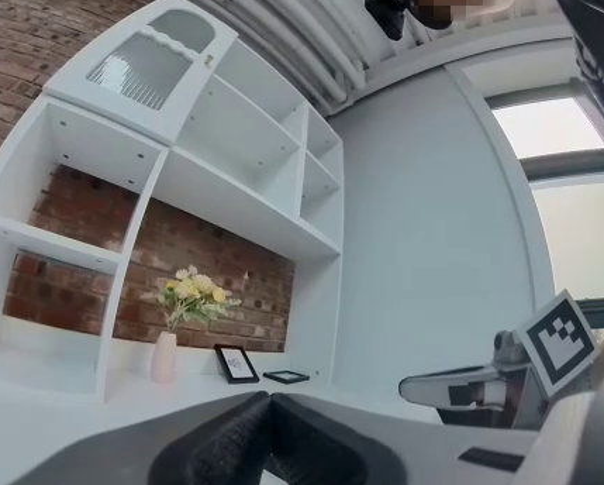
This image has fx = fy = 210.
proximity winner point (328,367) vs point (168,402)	Point (168,402)
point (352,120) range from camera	160.2 centimeters
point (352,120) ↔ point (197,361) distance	183.5 centimeters
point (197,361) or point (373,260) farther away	Point (373,260)
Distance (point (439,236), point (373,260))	33.4 centimeters
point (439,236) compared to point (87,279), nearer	Point (87,279)
